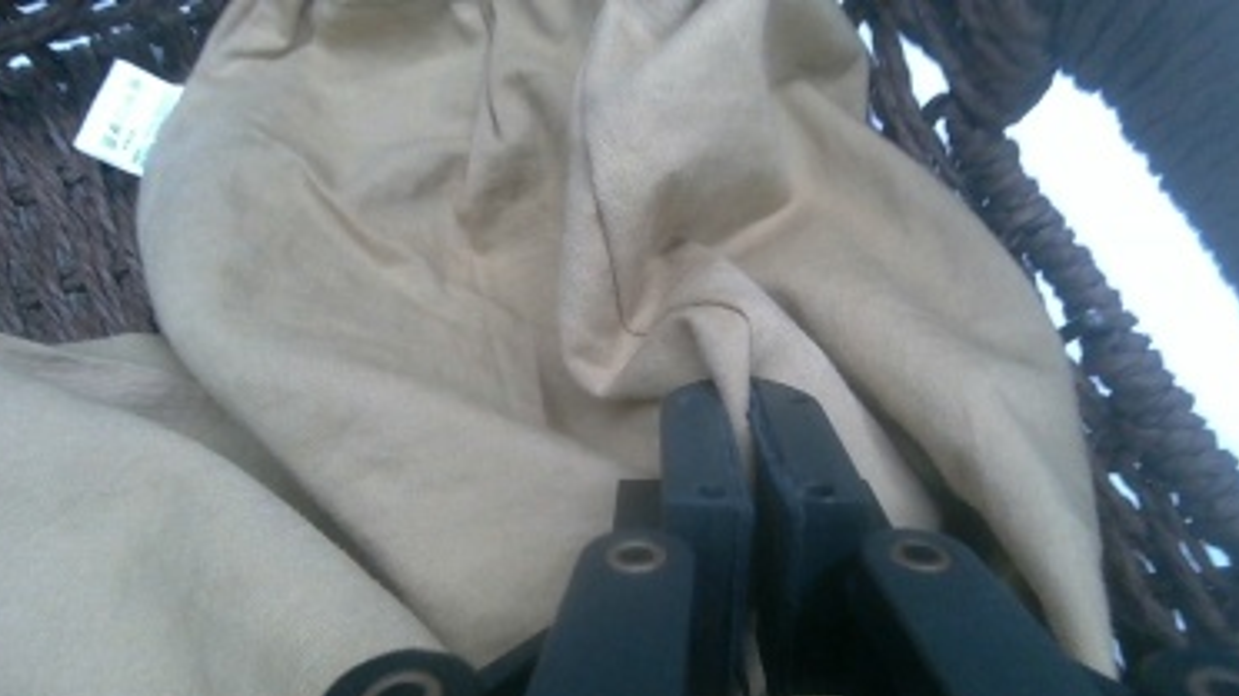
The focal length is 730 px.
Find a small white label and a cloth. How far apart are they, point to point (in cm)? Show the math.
Small white label: pixel (134, 104), depth ≈ 18.1 cm
Cloth: pixel (517, 211), depth ≈ 15.3 cm
Gap across the image ≈ 10.8 cm
Depth gap = 18.1 − 15.3 = 2.8 cm
Total distance = √(gap across the image² + depth gap²) = √(10.8² + 2.8²) = 11.2 cm
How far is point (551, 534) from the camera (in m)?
0.10
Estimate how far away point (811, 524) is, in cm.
7.7
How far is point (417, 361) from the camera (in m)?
0.13
